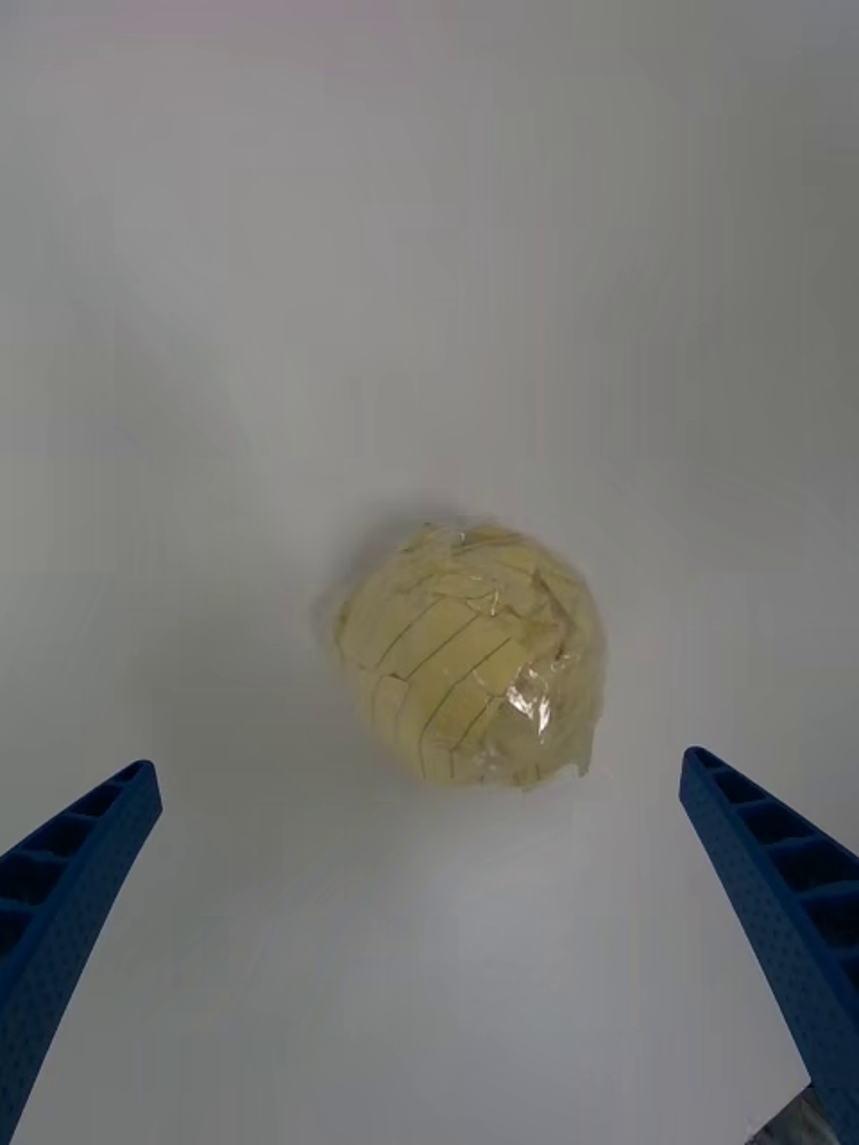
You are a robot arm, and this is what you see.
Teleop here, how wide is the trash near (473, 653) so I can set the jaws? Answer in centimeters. 6.5 cm
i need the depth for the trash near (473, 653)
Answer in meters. 0.147 m
